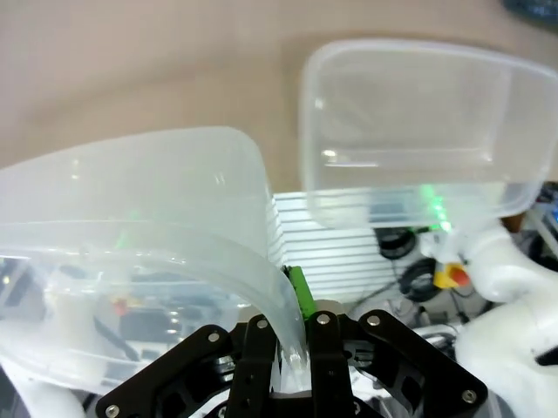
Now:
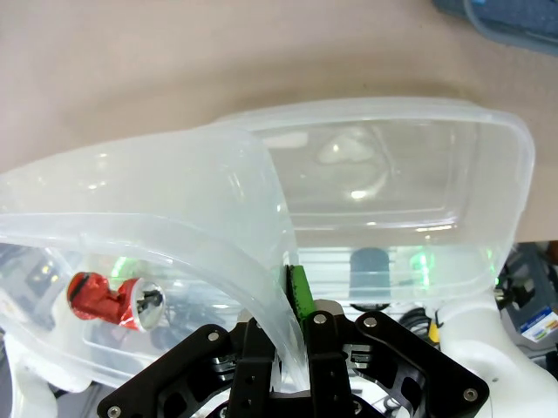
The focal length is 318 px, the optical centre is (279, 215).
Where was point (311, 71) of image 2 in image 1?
[407, 22]
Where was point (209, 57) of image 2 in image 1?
out of view
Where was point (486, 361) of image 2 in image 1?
[519, 278]
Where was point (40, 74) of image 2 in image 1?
out of view
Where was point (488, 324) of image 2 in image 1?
[512, 249]
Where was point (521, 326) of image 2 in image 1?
hidden
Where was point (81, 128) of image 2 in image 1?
[135, 55]
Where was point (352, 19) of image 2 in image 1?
out of view
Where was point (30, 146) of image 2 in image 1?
[45, 84]
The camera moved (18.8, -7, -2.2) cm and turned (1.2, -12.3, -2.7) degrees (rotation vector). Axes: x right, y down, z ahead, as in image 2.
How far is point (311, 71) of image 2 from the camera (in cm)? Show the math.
Same point in image 1: (407, 22)
Lens distortion: too large to triangulate
Depth ≈ 28.7 cm
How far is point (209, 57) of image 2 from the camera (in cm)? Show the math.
Same point in image 1: out of view, so can't triangulate
Depth ≈ 29.4 cm
